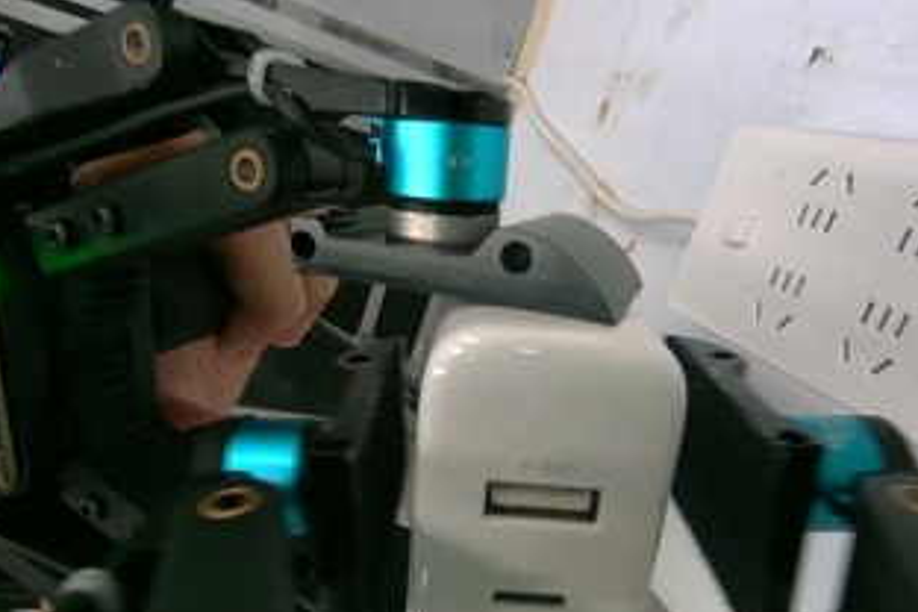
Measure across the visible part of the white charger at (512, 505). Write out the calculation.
True size ~ 2.2 cm
Edge pixels: (412, 497), (661, 517)
Size in pixels = sqrt((661 - 412)**2 + (517 - 497)**2) = 250 px
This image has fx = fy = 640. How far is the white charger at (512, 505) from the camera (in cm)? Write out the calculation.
Distance from the camera = focal length * true size / size in pixels = 640 * 2.2 / 250 = 5.6 cm
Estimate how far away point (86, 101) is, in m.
0.073
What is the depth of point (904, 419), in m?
0.195
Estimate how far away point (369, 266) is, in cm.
6.5
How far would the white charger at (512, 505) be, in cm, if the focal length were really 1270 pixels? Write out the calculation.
Distance from the camera = focal length * true size / size in pixels = 1270 * 2.2 / 250 = 11.2 cm
